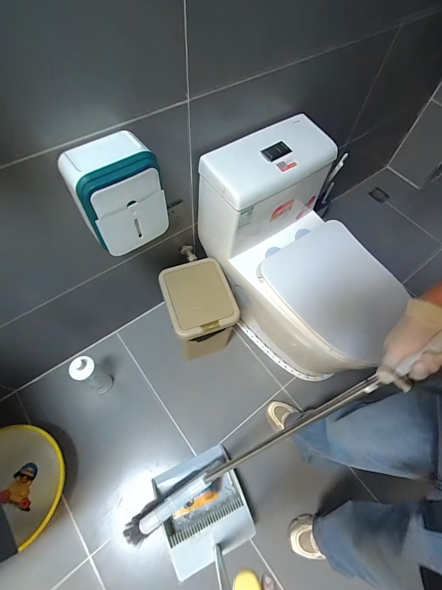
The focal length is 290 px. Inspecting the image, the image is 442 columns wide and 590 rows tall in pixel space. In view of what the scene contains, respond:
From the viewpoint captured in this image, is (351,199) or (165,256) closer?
(165,256)

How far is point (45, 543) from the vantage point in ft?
2.83

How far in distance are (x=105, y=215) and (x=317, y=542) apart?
1058 millimetres

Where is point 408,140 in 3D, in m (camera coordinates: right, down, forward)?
(1.050, -0.868, 1.635)

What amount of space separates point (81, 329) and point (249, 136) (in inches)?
35.97

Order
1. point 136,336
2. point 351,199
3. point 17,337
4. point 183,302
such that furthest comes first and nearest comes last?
point 351,199 > point 136,336 > point 17,337 > point 183,302

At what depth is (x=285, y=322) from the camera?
90.1 cm

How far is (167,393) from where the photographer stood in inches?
45.13

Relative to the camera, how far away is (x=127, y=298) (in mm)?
1161

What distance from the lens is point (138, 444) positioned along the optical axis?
3.329 feet

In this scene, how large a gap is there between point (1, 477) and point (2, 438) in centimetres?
11.6

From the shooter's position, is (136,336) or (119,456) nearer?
(119,456)

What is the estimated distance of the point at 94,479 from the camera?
93.3 centimetres

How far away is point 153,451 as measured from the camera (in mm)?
1013

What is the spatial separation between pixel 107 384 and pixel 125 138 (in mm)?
816

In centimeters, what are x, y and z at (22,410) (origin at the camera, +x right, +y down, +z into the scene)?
(-70.5, 41.2, 103.6)

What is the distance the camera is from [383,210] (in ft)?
5.98

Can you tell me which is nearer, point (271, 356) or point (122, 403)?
point (122, 403)

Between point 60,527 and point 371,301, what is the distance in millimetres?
1207

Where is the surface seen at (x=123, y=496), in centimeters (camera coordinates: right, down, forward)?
(-31.3, 64.7, 93.7)

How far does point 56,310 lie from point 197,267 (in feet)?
1.77

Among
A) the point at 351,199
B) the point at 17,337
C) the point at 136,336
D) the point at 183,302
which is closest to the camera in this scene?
the point at 183,302

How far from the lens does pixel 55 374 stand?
3.614 ft
